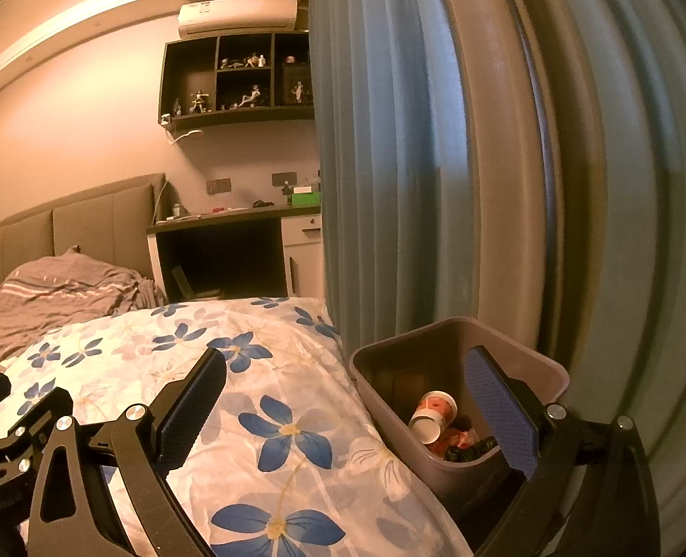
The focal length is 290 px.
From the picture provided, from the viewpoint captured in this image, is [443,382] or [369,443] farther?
[443,382]

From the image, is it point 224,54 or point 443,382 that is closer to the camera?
point 443,382

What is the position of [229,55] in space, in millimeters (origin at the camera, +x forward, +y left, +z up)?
(1375, 743, 1445)

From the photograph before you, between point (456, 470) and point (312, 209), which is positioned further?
point (312, 209)

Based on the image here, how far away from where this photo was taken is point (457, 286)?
675 mm

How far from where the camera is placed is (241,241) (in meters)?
1.640

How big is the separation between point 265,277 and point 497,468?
5.310 feet

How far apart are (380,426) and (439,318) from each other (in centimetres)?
55.0

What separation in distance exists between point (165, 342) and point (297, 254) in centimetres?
111.6

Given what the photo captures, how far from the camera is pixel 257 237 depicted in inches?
65.13

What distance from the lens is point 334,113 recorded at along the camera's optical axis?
112.6cm

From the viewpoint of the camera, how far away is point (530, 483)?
0.138 feet

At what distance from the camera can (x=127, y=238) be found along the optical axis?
1.396 metres

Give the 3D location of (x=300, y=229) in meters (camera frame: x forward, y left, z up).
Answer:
(1.471, 0.217, 0.250)

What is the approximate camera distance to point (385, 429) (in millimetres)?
294

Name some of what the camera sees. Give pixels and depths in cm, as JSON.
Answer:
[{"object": "bin", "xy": [459, 469], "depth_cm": 20.0}, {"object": "paper cup", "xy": [432, 415], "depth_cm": 39.2}]

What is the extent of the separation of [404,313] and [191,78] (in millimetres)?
1949

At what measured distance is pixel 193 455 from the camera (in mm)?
216
